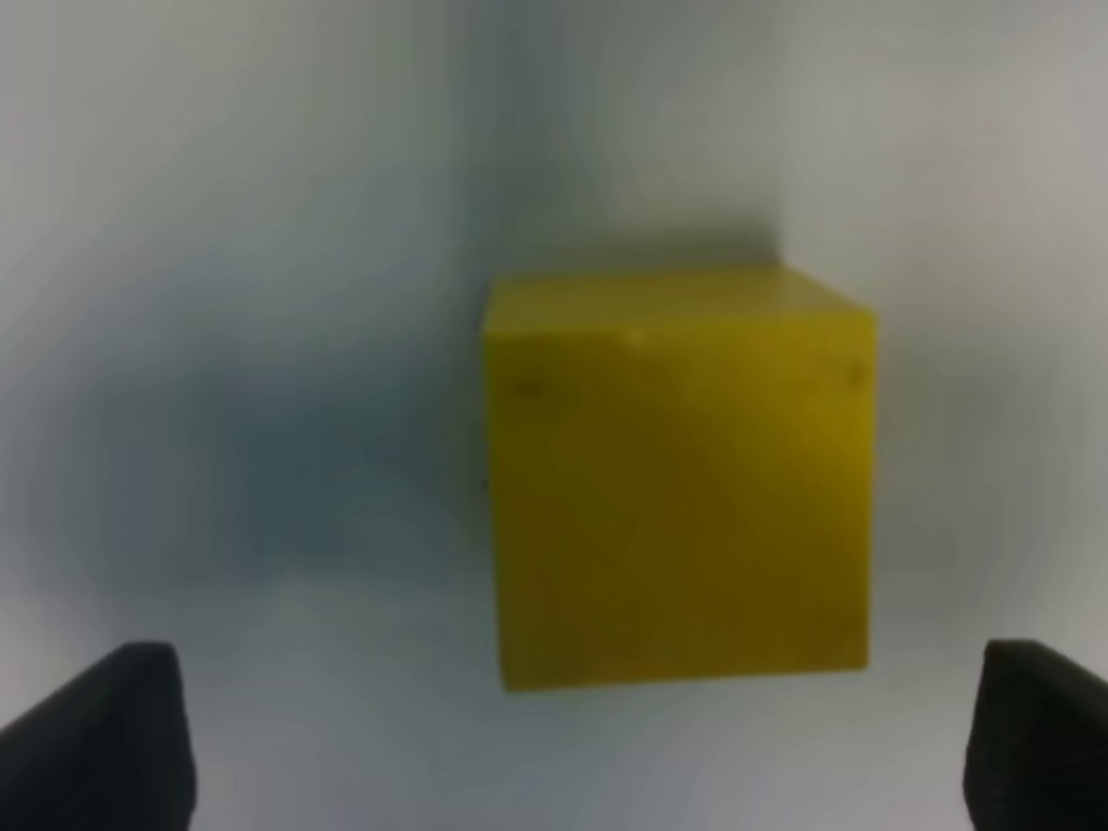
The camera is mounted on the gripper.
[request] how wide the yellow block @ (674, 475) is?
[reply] 1.6in.
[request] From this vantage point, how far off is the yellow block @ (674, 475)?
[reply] 4.4in.
